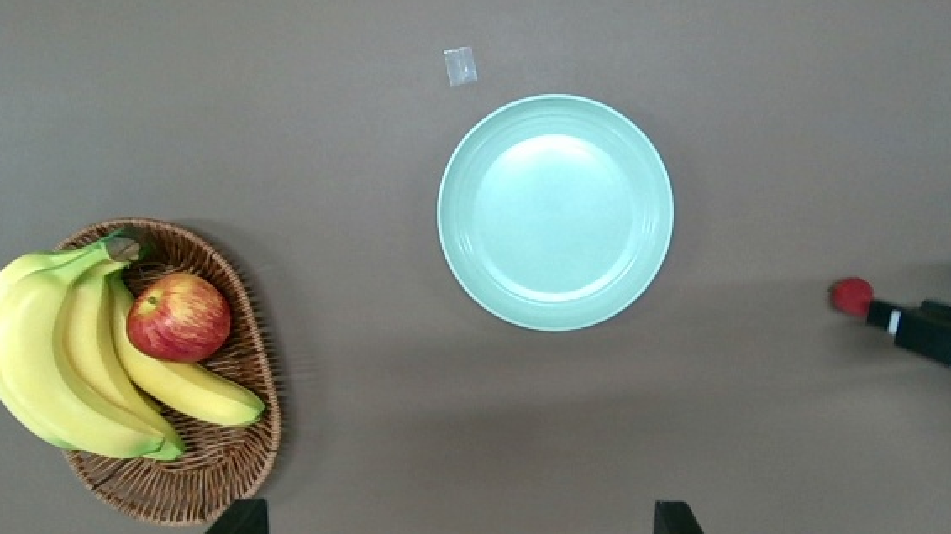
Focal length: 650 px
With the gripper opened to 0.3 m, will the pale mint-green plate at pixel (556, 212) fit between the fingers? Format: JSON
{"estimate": true}

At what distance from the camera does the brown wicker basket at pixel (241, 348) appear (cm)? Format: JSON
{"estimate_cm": 58.5}

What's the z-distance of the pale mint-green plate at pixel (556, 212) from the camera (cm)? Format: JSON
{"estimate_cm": 56.3}

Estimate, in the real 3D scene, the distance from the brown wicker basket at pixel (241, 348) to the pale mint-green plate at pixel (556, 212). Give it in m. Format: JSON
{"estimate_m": 0.308}

